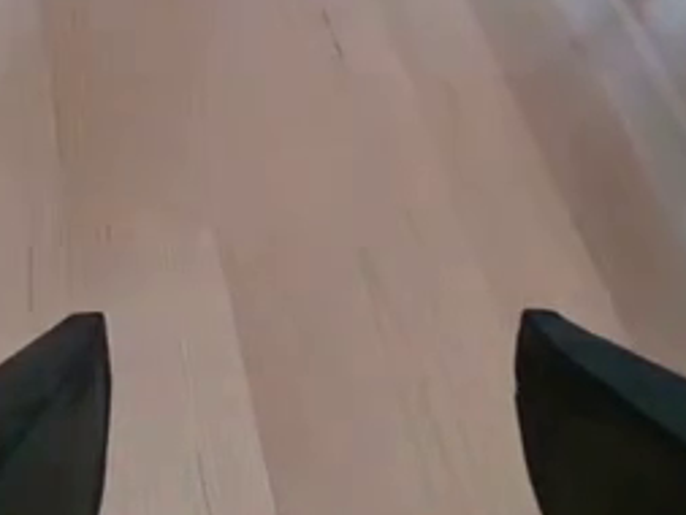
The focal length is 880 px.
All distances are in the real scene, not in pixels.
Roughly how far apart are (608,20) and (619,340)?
0.182 meters

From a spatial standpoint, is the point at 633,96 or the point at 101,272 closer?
the point at 101,272

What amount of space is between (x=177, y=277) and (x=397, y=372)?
7.2 cm

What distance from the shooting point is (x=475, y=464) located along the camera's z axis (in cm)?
26.5

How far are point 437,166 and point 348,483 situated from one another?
0.131m

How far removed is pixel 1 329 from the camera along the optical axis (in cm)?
22.9

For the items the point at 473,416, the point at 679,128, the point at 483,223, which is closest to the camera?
the point at 473,416

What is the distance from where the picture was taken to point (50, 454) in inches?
2.96

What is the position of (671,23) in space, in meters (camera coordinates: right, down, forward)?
(0.157, -0.114, 0.447)

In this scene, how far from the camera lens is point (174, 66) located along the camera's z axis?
307mm

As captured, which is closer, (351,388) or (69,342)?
(69,342)

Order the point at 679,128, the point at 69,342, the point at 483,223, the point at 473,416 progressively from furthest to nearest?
the point at 679,128
the point at 483,223
the point at 473,416
the point at 69,342

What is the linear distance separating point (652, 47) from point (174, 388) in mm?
298

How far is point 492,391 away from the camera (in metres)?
0.282

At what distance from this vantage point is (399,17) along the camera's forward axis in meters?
0.371

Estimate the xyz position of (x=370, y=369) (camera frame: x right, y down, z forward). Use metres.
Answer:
(0.007, 0.033, 0.269)

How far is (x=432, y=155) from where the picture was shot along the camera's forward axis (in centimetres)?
33.1

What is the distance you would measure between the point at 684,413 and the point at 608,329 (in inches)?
9.43

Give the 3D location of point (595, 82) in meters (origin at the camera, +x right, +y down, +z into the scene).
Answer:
(0.107, -0.076, 0.394)

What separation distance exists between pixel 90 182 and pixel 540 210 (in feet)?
0.544

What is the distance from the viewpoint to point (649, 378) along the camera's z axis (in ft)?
0.301

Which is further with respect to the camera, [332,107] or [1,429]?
[332,107]

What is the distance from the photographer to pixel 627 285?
1.085 ft
